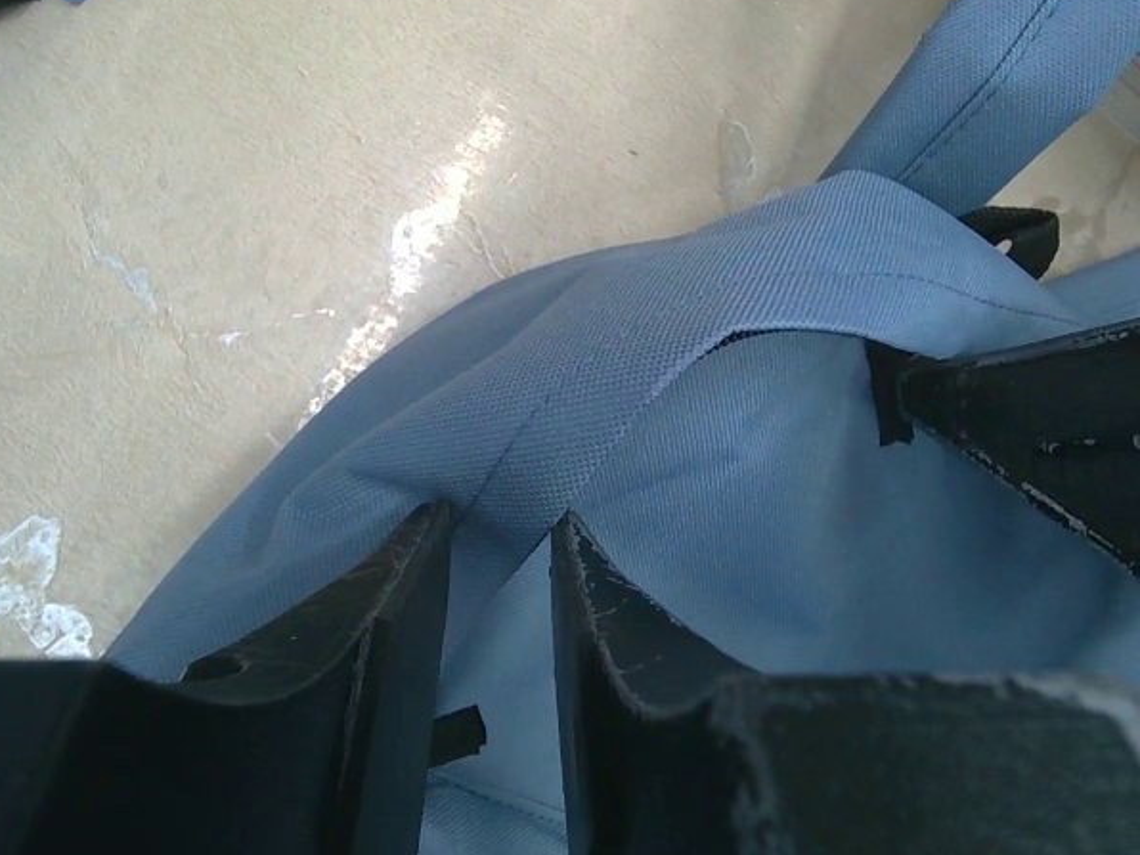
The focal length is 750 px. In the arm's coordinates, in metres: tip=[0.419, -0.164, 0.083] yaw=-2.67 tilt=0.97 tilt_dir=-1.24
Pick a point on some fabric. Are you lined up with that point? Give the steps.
Fabric: at (729, 475)
Where the gripper would land if it went straight down: (499, 529)
Error right in the image ≈ 0.070 m
Error up in the image ≈ 0.012 m
Image right, in the arm's axes = (cos(yaw), sin(yaw)) = (cos(-2.67), sin(-2.67)) = (-0.891, -0.454)
Image up, in the arm's axes = (-sin(yaw), cos(yaw)) = (0.454, -0.891)
Move = error right · image right + error up · image up = 0.070 · (-0.891, -0.454) + 0.012 · (0.454, -0.891) = (-0.057, -0.042) m
New position = tip + move = (0.419, -0.164) + (-0.057, -0.042) = (0.362, -0.206) m
Length of the move = √((-0.057)² + (-0.042)²) = 0.071 m
Lined up (within 0.02 m)? 0.071 ≥ 0.02, so no
